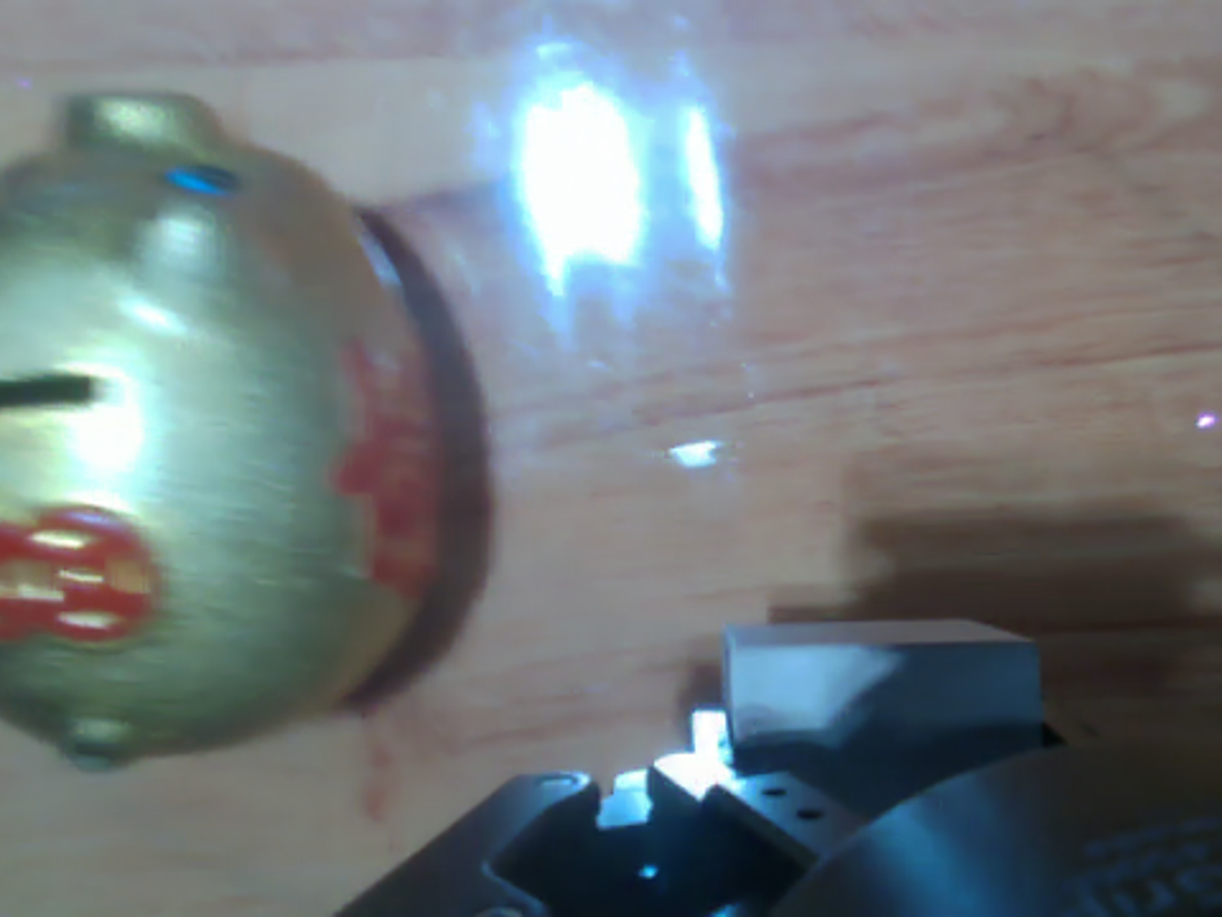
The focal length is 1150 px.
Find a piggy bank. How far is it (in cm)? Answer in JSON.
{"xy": [154, 462], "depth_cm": 23.8}
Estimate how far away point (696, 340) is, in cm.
34.5
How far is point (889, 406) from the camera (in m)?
0.34
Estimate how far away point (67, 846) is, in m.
0.37
